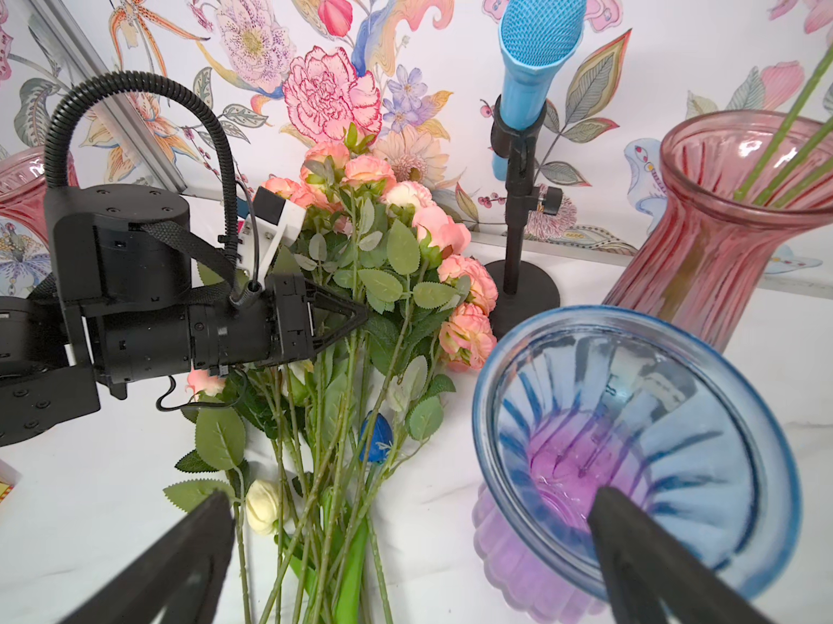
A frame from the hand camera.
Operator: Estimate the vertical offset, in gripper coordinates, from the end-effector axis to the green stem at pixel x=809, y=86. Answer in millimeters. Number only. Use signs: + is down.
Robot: -102
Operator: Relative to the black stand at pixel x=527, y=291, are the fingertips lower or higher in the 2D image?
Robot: Lower
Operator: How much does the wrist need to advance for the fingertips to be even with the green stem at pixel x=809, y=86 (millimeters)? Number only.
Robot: 176
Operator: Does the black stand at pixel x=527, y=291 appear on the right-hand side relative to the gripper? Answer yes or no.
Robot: Yes
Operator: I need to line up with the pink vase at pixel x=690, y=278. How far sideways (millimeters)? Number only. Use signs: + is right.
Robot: 189
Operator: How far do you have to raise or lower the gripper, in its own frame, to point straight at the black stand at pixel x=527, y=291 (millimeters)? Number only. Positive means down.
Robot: 81
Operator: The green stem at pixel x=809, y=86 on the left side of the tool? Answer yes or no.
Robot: No
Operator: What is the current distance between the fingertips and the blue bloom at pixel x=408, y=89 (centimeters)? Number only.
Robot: 44.7
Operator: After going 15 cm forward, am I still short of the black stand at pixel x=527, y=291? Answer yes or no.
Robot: Yes
